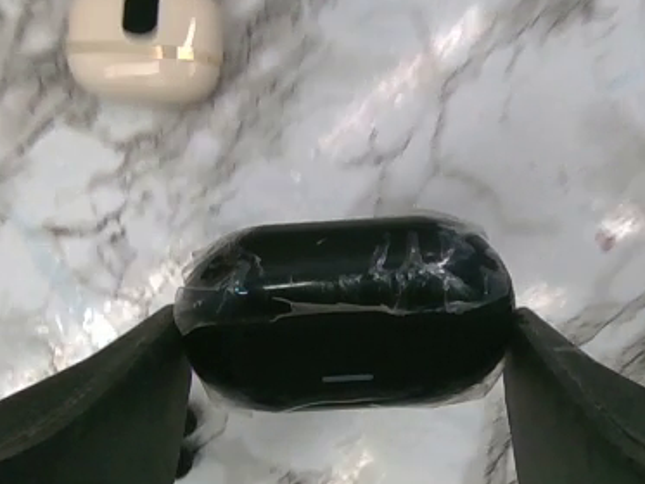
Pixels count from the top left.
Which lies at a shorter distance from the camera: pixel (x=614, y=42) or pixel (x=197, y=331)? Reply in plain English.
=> Between pixel (x=197, y=331) and pixel (x=614, y=42), the nearer to the camera turns out to be pixel (x=197, y=331).
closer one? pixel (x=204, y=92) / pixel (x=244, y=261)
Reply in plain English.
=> Of pixel (x=204, y=92) and pixel (x=244, y=261), nearest the camera position is pixel (x=244, y=261).
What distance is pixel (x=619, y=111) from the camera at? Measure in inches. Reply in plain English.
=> Pixel (x=619, y=111) has a depth from the camera of 10.6 inches.
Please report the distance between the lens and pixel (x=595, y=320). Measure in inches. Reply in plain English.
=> Pixel (x=595, y=320) lies at roughly 10.4 inches from the camera.
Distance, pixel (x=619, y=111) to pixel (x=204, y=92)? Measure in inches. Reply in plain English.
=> The direct distance between pixel (x=619, y=111) and pixel (x=204, y=92) works out to 6.5 inches.
